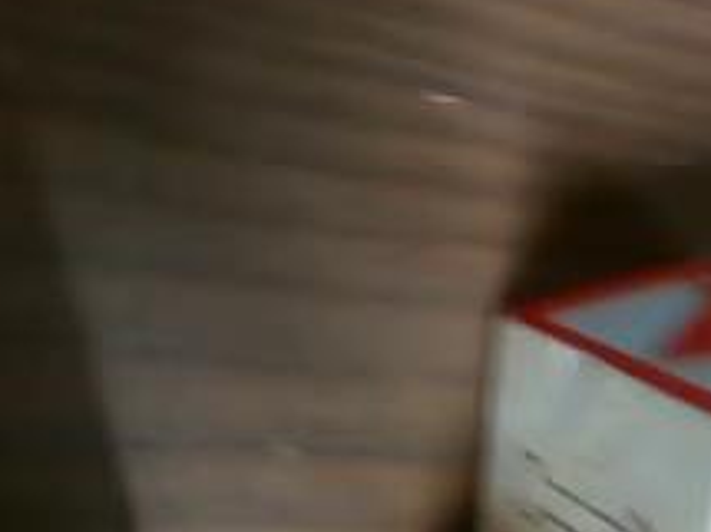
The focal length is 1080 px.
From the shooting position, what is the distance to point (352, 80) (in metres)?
0.093

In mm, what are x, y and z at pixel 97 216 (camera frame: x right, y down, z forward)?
(-20, -4, 83)

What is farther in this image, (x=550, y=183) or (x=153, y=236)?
(x=550, y=183)

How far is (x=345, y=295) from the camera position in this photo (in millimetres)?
100

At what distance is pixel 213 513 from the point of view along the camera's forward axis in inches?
3.90

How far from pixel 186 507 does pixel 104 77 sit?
0.040 m

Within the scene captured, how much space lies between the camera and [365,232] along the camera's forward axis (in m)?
0.099

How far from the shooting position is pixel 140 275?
0.284 feet

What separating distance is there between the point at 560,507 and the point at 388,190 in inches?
1.34

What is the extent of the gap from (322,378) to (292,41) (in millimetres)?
31

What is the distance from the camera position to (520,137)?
107 mm

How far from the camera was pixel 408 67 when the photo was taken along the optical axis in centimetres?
9.6

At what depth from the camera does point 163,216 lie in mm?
86

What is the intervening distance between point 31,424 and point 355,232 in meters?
0.033

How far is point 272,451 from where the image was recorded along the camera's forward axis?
0.331 ft

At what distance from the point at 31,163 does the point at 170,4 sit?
0.62 inches

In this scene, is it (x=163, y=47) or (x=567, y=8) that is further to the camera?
(x=567, y=8)

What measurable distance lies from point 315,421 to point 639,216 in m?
0.041

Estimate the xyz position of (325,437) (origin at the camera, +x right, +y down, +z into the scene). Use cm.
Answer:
(-0.3, 1.6, 10.4)

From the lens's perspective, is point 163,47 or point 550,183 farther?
point 550,183

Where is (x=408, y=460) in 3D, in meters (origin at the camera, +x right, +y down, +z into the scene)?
(0.005, 0.020, 0.112)
